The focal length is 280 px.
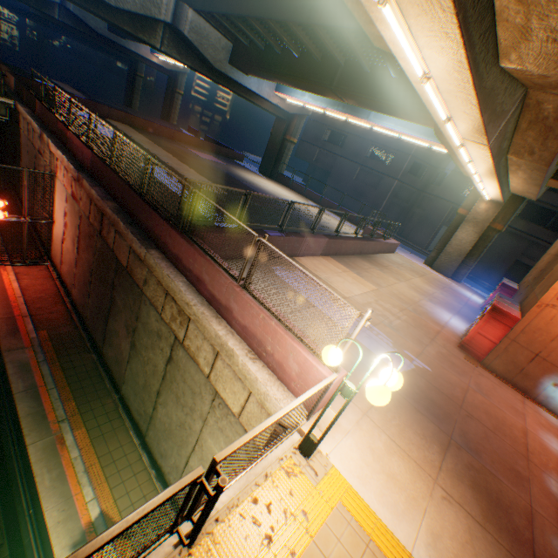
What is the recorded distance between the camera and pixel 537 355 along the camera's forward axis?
8.95 m

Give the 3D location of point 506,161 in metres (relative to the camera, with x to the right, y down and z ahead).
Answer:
(9.53, -4.92, 11.70)

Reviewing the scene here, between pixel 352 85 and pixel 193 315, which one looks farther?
pixel 352 85

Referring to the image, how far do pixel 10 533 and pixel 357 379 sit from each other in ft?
33.6

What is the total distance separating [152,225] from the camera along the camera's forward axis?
8.12 meters

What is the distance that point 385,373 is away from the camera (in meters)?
3.52

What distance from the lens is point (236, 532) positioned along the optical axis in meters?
3.17

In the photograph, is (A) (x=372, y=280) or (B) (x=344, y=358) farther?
(A) (x=372, y=280)

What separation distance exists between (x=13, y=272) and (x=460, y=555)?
61.6 ft

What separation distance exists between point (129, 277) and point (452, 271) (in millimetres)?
22308

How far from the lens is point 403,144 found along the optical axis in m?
33.6

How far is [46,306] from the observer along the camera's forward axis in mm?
12688

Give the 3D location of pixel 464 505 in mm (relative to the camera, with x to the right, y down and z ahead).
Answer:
(3087, 3770, 4648)

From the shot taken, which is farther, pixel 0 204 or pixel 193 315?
pixel 0 204

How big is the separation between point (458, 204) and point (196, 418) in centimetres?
3404

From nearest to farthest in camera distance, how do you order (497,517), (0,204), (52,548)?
1. (497,517)
2. (52,548)
3. (0,204)

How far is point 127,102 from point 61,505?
6596cm

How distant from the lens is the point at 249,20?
16.1 metres

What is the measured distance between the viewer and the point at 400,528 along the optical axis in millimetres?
3916

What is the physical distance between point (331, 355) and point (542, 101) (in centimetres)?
1003

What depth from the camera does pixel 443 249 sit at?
21984 mm

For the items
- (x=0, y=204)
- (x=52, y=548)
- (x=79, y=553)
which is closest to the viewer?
(x=79, y=553)

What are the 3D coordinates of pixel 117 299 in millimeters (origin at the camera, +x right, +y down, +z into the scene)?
(-5711, 723, 9852)
